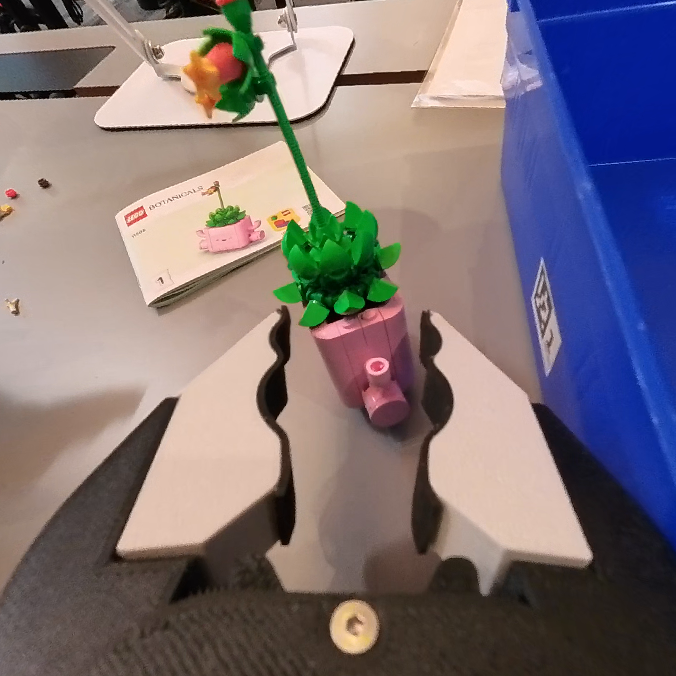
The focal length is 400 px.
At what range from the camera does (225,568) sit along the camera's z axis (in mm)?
65

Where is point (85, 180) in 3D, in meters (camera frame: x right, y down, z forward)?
(-0.203, -0.126, 0.341)

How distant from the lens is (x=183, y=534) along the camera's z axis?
6.5cm

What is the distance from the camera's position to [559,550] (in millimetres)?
60

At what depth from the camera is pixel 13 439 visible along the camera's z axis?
212 millimetres

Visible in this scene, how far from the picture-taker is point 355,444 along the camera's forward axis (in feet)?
0.57

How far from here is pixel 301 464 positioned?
0.17m

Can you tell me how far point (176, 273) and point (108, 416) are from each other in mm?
89

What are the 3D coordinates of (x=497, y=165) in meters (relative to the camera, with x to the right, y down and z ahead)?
(0.104, -0.110, 0.257)

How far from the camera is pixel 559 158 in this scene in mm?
109

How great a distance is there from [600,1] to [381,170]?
13.6 centimetres

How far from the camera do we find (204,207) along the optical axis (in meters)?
0.28

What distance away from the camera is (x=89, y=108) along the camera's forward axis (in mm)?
415

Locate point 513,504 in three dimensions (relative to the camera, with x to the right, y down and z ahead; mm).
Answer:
(30, 29, 67)
